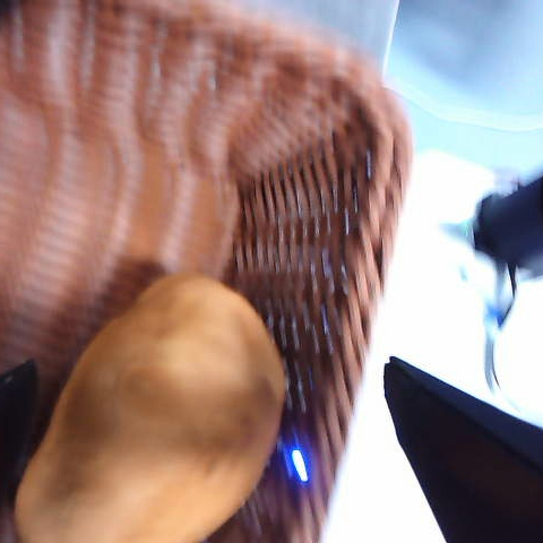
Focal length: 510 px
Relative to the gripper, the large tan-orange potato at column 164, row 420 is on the left.
